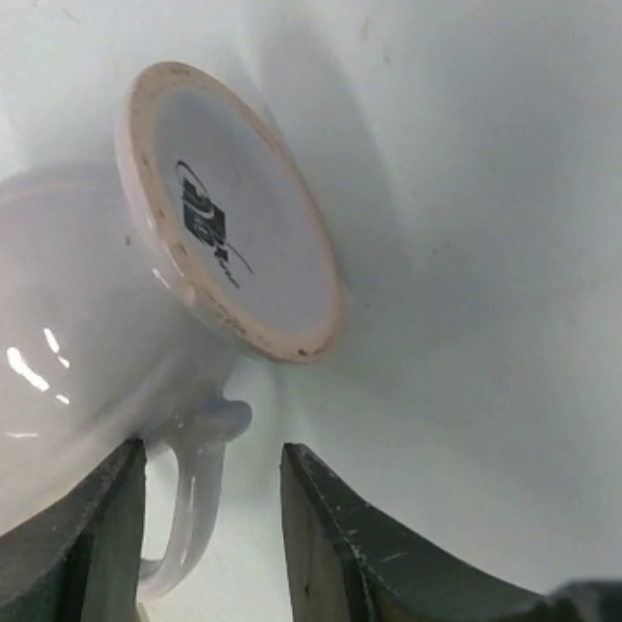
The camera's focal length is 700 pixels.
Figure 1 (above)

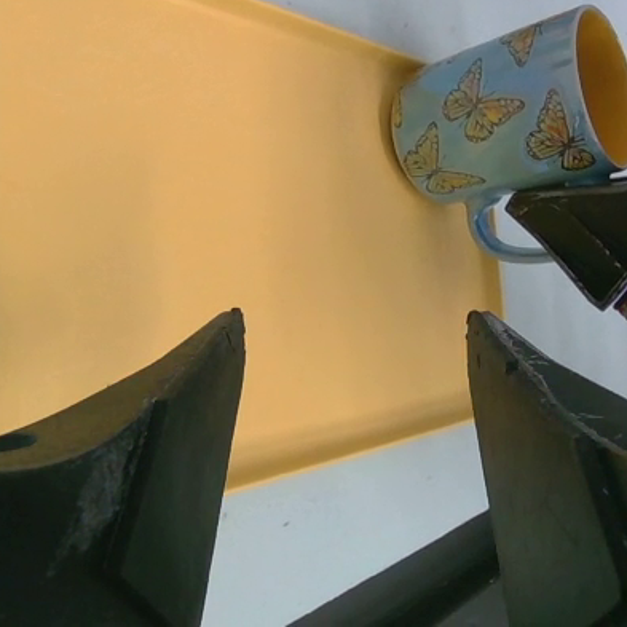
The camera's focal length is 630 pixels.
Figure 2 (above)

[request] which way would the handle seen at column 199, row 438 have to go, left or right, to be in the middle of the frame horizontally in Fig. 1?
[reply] right
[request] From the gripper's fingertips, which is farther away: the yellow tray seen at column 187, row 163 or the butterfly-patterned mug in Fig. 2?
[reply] butterfly-patterned mug
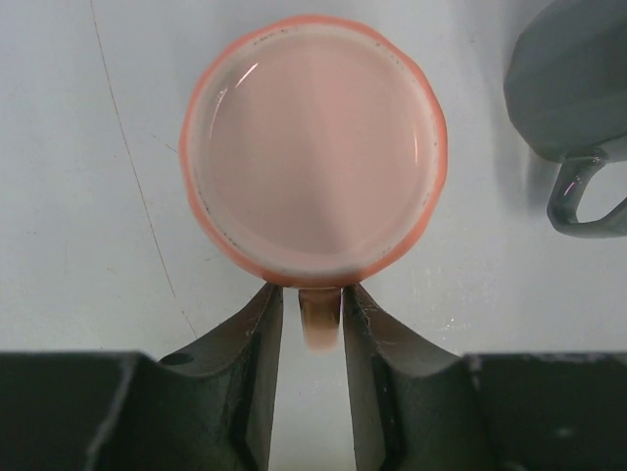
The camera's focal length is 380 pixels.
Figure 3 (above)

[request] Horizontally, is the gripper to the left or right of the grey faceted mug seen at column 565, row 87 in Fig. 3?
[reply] left
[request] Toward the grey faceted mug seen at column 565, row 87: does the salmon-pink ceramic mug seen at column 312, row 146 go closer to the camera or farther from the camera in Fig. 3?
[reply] farther
